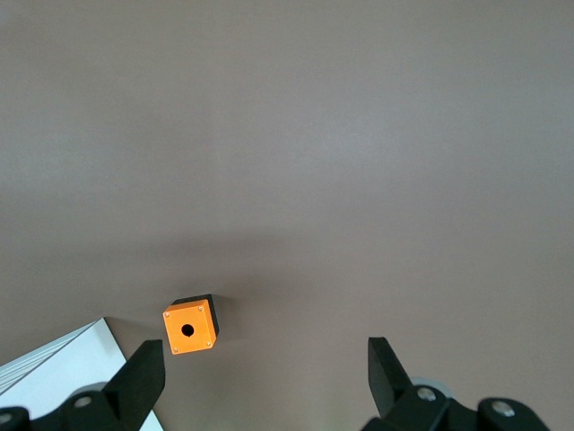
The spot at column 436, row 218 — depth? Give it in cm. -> 62.8 cm
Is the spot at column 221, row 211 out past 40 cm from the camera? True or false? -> True
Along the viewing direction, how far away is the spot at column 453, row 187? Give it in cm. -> 62.2 cm
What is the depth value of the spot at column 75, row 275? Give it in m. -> 0.643 m
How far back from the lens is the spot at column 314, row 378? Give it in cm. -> 66.3 cm
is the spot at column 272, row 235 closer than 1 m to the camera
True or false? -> True
